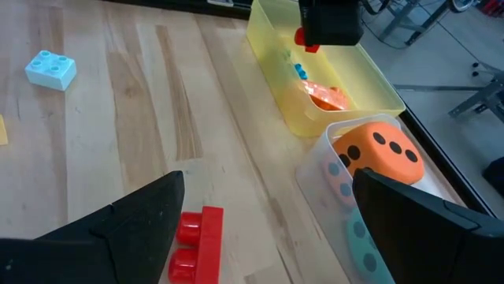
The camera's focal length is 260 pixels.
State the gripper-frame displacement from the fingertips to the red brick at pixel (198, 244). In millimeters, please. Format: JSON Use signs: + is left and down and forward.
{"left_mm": 54, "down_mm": 97, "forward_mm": 70}

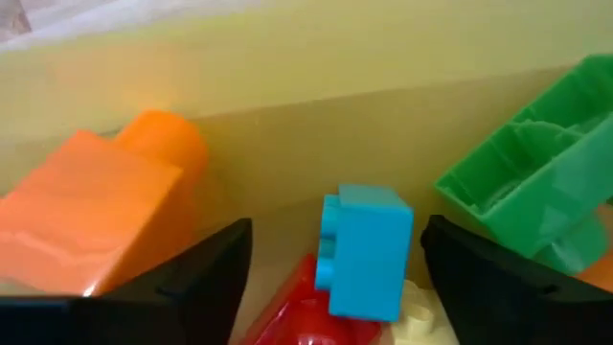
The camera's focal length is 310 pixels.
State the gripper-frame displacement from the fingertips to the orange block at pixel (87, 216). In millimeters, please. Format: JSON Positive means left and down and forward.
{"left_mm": 64, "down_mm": -20, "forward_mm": -30}

